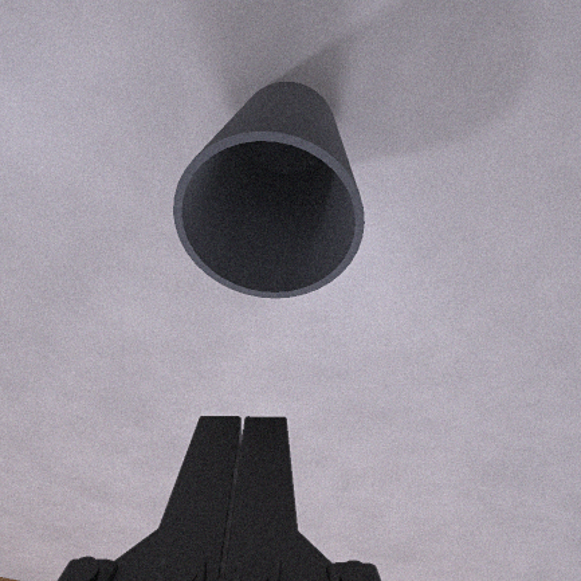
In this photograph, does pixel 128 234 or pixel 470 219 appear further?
pixel 128 234

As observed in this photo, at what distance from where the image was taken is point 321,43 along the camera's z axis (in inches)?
8.20

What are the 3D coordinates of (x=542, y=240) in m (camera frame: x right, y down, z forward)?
(0.133, -0.026, 0.261)

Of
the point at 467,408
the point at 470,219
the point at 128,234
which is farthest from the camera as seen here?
the point at 467,408

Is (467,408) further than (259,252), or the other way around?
(467,408)

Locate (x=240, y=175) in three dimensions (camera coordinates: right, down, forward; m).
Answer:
(-0.023, -0.053, 0.222)

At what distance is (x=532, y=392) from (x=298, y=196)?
0.730 feet

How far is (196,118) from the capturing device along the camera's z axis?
23.3 cm

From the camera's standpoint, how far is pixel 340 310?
30.2 cm

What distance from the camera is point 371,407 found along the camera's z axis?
358 mm

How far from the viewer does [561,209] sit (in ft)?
0.817

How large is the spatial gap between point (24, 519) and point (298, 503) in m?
0.306

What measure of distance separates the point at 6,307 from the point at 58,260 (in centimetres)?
6.4

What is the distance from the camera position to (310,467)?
0.414m

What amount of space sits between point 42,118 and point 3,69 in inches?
1.01

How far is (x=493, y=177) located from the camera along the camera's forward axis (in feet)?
0.790

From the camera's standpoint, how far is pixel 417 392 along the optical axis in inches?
13.54
